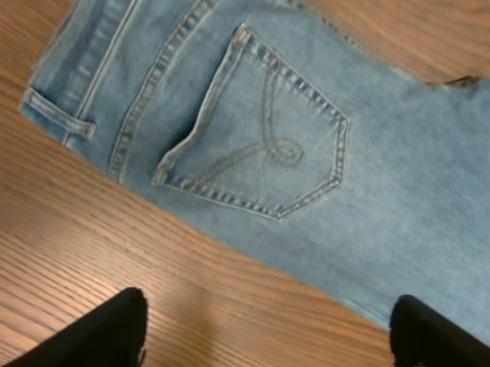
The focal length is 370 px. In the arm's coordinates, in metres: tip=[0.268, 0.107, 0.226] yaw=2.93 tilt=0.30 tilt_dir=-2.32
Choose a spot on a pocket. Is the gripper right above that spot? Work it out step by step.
Pocket: at (260, 133)
Going straight down, the gripper lands at: (227, 164)
Offset right in the image ~ 0.030 m
Offset up in the image ~ 0.027 m
Image right, in the arm's axes = (cos(yaw), sin(yaw)) = (cos(2.93), sin(2.93)) = (-0.978, 0.210)
Image up, in the arm's axes = (-sin(yaw), cos(yaw)) = (-0.210, -0.978)
Move = offset right * image right + offset up * image up = 0.030 * (-0.978, 0.210) + 0.027 * (-0.210, -0.978) = (-0.035, -0.020) m
Goal = tip + move = (0.268, 0.107) + (-0.035, -0.020) = (0.233, 0.087) m
Length of the move = sqrt((-0.035)**2 + (-0.020)**2) = 0.040 m
Lined up (within 0.02 m)? 0.040 >= 0.02, so no
